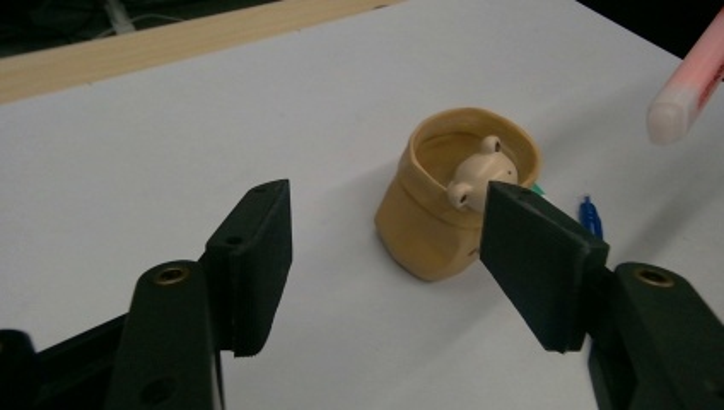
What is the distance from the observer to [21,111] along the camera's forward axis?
28.2 cm

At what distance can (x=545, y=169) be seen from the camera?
311mm

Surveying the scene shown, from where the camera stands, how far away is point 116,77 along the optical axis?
317 millimetres

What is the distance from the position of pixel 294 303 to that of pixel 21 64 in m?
0.36

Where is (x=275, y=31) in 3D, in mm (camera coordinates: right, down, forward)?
(-97, -195, 414)

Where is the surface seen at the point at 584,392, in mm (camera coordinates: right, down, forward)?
(126, 106, 209)

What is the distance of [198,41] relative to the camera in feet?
1.28

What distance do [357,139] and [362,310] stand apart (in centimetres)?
14.4

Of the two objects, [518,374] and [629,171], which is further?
[629,171]

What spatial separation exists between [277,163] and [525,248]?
22.3 centimetres

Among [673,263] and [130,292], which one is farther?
[673,263]

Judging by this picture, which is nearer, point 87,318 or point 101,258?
point 87,318

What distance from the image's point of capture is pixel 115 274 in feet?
0.71

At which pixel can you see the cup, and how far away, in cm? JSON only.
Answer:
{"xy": [453, 205], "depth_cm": 16.8}

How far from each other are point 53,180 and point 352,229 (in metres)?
0.21

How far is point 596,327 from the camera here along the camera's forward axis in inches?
2.86

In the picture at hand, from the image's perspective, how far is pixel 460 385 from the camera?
20.4 cm

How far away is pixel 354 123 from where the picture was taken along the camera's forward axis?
1.039 ft
